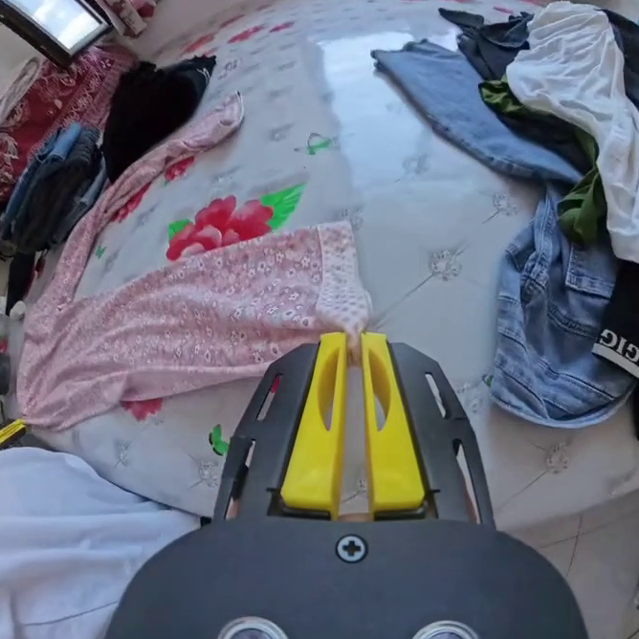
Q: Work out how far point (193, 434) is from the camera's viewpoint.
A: 0.365 m
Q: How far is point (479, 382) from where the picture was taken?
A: 0.258 m
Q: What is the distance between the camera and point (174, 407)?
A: 0.388 m
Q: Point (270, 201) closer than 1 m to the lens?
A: yes
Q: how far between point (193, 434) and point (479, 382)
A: 0.401 m
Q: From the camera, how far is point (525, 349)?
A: 0.212 m
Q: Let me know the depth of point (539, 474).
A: 0.205 m
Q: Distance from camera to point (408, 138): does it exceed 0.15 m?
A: yes
